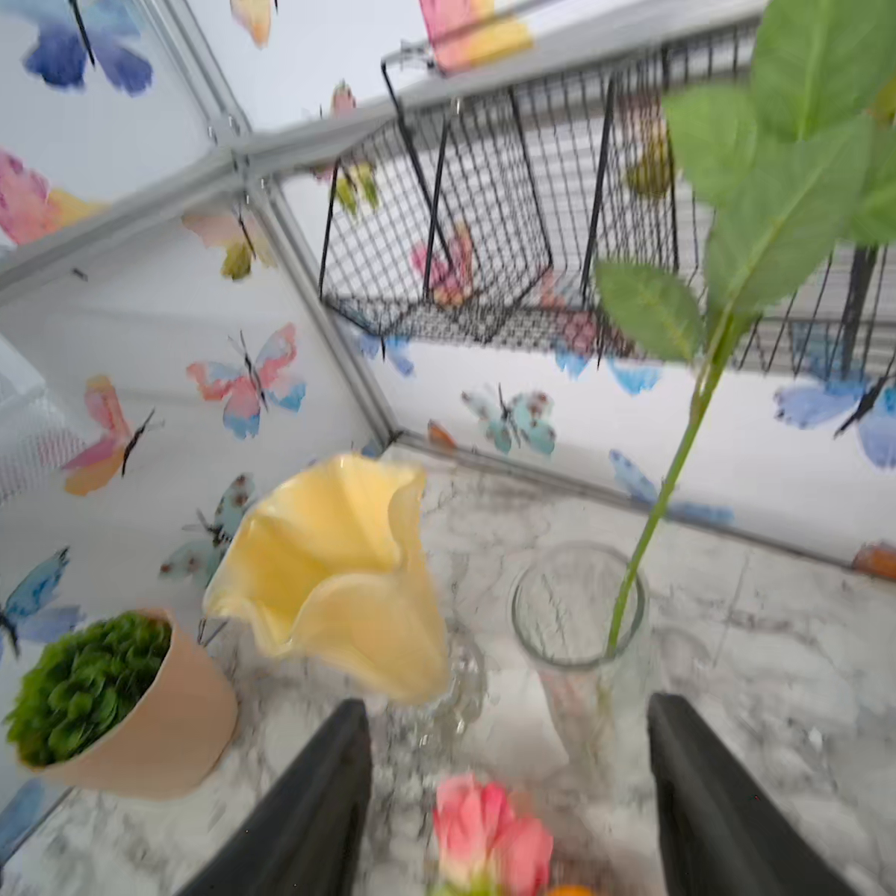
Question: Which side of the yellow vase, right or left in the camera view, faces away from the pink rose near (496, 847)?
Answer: left

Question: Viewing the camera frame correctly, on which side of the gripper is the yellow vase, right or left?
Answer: left

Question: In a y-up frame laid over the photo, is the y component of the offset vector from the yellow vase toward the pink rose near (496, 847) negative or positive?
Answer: negative

